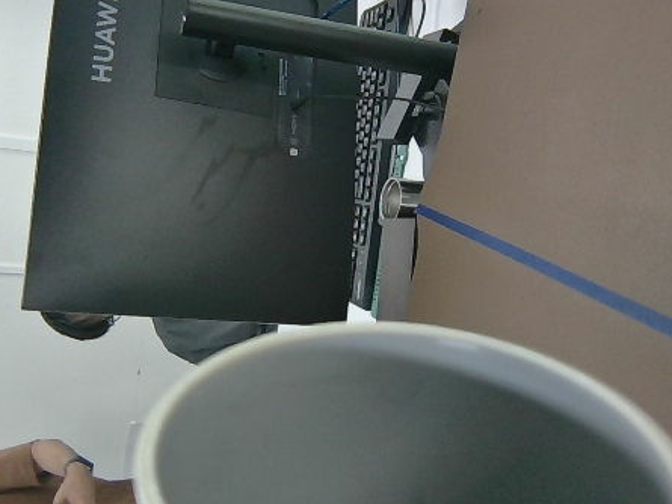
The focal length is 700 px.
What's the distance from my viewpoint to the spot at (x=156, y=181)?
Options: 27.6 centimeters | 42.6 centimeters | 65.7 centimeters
65.7 centimeters
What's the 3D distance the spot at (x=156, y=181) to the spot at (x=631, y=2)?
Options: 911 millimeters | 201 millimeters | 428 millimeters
428 millimeters
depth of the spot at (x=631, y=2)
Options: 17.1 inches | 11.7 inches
17.1 inches
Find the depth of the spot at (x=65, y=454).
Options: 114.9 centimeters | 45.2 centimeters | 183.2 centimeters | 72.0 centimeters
183.2 centimeters
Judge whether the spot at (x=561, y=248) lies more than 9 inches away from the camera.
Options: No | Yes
Yes
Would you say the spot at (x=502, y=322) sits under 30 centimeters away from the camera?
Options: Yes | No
No
